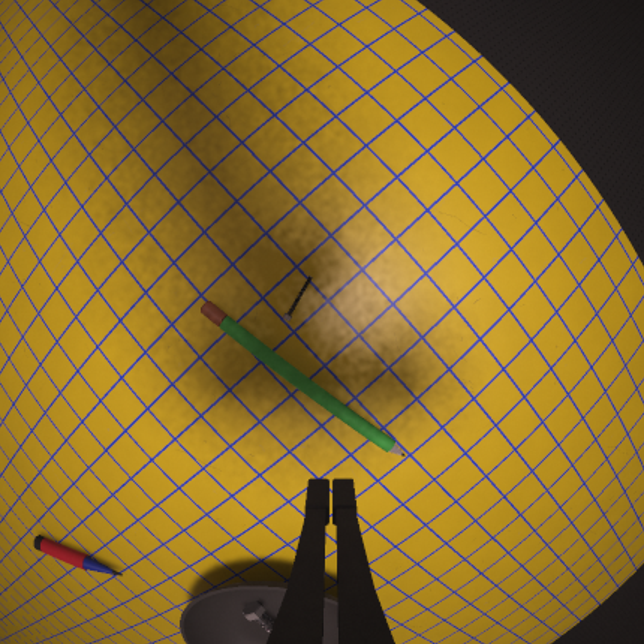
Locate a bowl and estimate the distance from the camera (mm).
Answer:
(243,638), 235 mm

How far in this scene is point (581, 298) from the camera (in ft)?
0.694

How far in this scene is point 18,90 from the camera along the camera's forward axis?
0.199 meters

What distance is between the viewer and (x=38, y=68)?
19.8cm

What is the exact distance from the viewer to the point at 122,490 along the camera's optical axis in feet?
0.747

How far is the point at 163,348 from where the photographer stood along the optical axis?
217 mm

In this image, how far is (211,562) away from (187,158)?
0.281 m

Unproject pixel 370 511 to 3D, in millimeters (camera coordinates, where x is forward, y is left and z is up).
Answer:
(226, -32, -125)

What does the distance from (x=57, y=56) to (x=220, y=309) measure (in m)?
0.260

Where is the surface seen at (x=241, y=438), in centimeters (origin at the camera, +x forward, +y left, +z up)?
(22.2, 4.9, -7.2)

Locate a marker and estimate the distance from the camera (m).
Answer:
(71, 556), 0.223 m

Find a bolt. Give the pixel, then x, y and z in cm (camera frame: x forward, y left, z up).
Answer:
[306,285], at (20.9, 0.9, 2.0)

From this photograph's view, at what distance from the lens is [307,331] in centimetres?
21.5

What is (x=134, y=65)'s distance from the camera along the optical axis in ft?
0.653

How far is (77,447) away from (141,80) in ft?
0.873

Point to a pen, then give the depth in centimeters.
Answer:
(298, 379), 20.9 centimeters

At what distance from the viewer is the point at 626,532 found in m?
0.230

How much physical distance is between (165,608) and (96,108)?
401 mm
